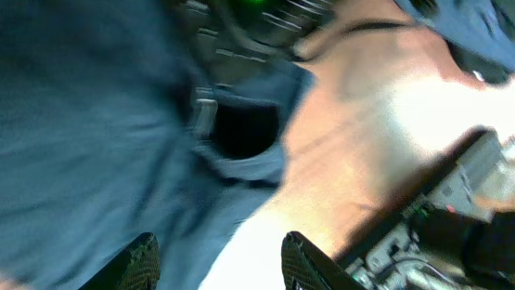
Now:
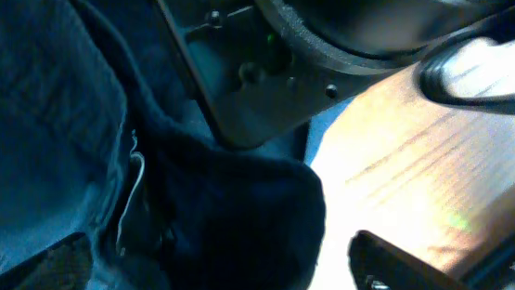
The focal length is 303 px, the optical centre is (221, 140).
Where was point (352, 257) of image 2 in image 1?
on the gripper
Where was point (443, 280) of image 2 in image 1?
on the gripper
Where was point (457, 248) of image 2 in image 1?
[372, 205]
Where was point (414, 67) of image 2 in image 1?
[342, 81]
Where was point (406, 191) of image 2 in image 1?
[339, 160]
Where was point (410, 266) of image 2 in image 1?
on the gripper
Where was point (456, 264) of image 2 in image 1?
[371, 216]
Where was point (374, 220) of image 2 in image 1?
[320, 179]
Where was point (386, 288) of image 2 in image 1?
on the gripper
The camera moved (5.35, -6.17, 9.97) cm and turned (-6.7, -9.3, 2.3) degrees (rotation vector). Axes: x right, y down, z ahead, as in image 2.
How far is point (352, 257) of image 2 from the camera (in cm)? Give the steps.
In image 1: it moves with the camera, so can't triangulate
Estimated depth ≈ 9.5 cm
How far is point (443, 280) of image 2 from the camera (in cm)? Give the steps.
In image 1: it moves with the camera, so can't triangulate
Estimated depth ≈ 6.5 cm
